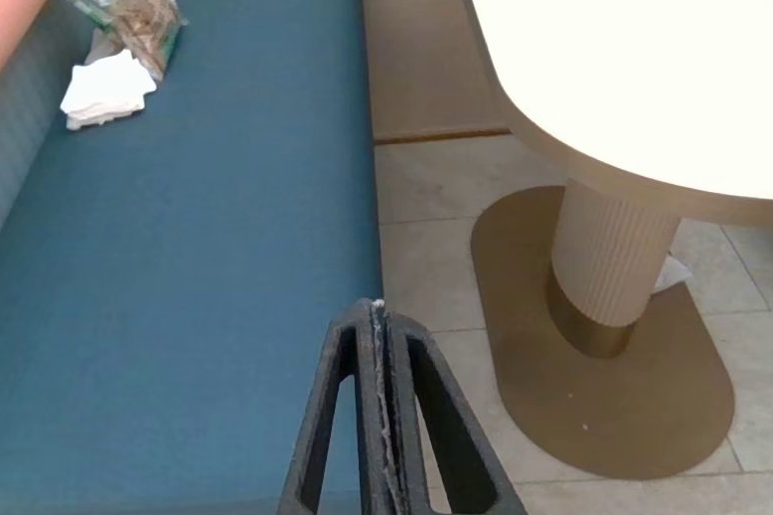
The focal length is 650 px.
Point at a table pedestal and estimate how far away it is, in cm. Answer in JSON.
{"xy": [615, 386], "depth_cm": 113.3}
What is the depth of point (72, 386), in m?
0.699
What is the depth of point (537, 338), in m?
1.216
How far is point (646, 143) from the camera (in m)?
0.376
